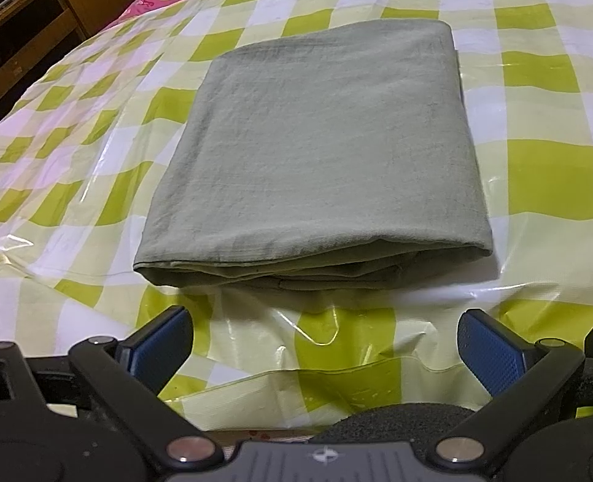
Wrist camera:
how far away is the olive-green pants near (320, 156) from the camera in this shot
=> Maybe 254mm.
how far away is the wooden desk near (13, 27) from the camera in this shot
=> Maybe 1126mm.
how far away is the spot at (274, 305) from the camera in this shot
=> Maybe 241mm.
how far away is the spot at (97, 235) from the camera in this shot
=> Maybe 348mm.
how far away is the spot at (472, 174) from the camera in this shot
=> Maybe 214mm.
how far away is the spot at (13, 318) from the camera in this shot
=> Maybe 275mm.
